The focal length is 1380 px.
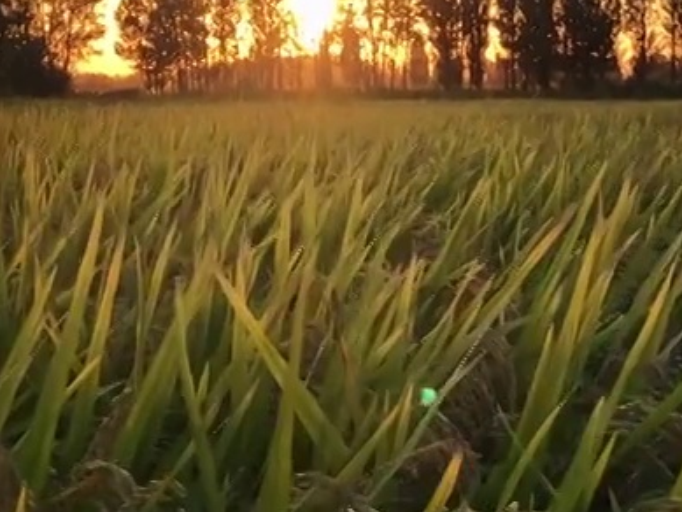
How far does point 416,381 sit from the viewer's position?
173cm

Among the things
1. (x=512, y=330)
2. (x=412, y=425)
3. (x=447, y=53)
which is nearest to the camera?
(x=412, y=425)

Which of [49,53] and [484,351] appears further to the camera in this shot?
[49,53]

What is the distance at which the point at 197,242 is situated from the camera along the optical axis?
267 cm

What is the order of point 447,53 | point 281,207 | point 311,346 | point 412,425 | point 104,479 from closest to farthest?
point 104,479 → point 412,425 → point 311,346 → point 281,207 → point 447,53

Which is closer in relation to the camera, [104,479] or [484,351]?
[104,479]

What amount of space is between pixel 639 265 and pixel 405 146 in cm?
379

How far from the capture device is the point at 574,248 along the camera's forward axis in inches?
109

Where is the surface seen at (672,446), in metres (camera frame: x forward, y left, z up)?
(1.77, -0.43, -0.25)

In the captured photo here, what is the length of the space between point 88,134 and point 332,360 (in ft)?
18.7

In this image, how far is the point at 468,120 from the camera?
10541 millimetres

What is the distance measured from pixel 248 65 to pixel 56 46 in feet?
36.0

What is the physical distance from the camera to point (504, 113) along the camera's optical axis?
1507 cm

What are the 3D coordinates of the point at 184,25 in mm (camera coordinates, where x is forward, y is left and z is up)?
(73322, 8090, 12071)

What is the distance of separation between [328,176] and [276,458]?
3006 millimetres

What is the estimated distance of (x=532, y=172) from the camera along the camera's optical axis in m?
4.89

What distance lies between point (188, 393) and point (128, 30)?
7575 cm

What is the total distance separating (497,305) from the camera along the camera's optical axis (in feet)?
6.46

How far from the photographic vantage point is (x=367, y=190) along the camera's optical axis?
403 centimetres

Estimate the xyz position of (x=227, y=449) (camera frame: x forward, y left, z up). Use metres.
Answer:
(1.67, 0.14, -0.23)

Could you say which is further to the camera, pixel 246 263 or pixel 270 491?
pixel 246 263

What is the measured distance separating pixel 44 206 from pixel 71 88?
60.2 metres

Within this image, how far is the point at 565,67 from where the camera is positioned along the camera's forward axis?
201 feet
